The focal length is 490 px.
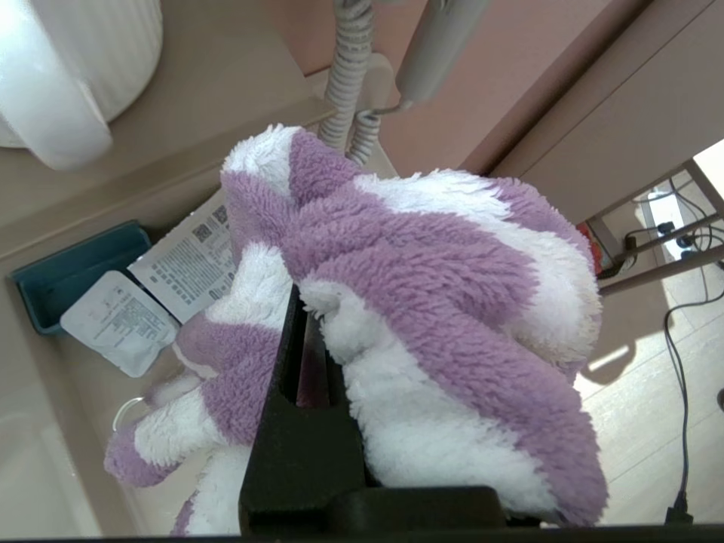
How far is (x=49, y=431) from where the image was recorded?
1.202ft

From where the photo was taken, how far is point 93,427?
0.42 meters

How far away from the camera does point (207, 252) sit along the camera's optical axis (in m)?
0.41

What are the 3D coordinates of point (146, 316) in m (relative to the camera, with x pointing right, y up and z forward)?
(-0.182, -0.038, 0.394)

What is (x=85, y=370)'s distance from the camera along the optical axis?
1.392ft

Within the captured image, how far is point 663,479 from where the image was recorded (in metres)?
1.30

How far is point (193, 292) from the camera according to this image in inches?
16.04

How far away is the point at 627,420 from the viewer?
4.377 feet

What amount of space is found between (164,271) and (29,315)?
117mm

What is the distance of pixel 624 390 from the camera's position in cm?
135.8

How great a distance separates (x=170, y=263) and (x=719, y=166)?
26.50 inches

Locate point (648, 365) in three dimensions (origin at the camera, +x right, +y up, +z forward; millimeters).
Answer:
(783, -258, 1387)

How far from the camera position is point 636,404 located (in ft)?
4.43

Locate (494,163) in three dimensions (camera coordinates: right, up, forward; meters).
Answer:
(0.210, 0.174, 0.799)
